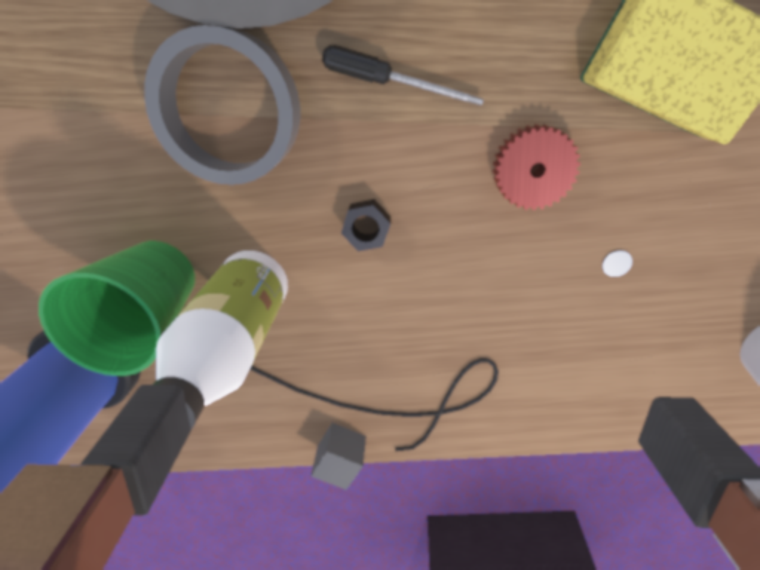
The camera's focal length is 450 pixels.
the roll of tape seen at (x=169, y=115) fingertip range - 0.281 meters
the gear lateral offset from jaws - Right 0.102 meters
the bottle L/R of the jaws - Left
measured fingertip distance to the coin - 0.296 meters
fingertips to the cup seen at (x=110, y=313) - 0.319 meters
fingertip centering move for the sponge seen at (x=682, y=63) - Right 0.161 meters, up 0.076 meters
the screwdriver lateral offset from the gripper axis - Left 0.009 meters
